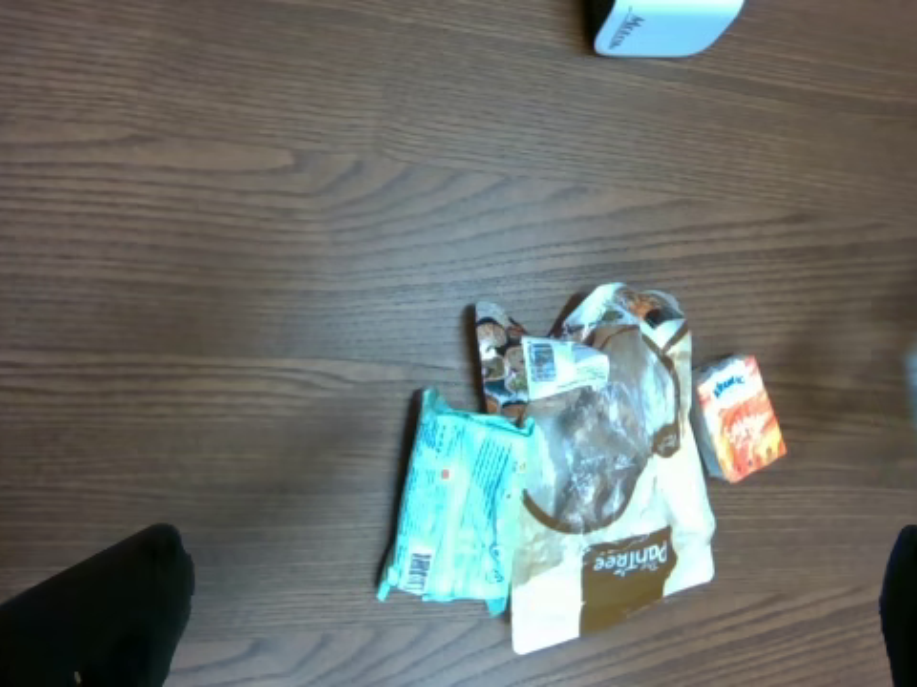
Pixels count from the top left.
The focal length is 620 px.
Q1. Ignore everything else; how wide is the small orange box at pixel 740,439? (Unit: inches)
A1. 2.1 in

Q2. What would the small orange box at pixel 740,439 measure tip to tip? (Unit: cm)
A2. 7.6 cm

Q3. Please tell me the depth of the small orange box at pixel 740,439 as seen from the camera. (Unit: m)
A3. 0.414 m

